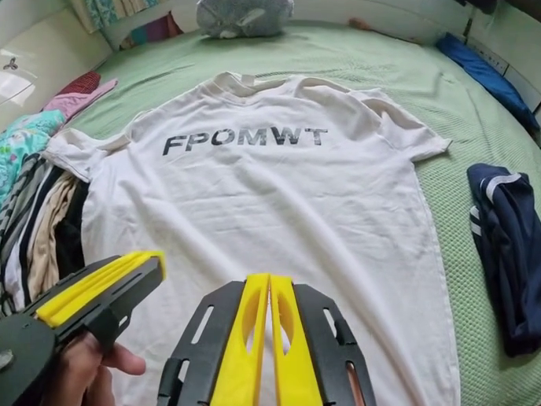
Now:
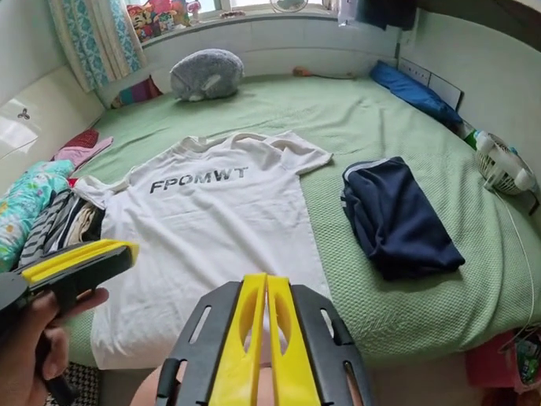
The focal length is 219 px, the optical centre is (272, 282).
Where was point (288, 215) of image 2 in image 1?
[408, 234]
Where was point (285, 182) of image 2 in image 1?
[395, 169]
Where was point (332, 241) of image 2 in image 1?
[464, 291]
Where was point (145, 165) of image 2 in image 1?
[157, 111]
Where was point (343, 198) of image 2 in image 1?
[475, 220]
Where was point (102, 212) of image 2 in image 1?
[85, 188]
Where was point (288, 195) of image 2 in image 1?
[404, 195]
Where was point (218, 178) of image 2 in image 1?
[280, 140]
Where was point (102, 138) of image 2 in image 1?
[104, 82]
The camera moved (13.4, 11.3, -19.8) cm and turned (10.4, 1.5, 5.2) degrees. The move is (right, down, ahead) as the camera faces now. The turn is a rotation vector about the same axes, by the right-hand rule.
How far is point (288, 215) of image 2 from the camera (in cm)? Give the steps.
In image 1: (408, 234)
Lens distortion: too large to triangulate
Depth by eye ≈ 46.5 cm
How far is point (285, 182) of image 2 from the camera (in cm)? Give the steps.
In image 1: (395, 169)
Lens distortion: too large to triangulate
Depth by eye ≈ 51.0 cm
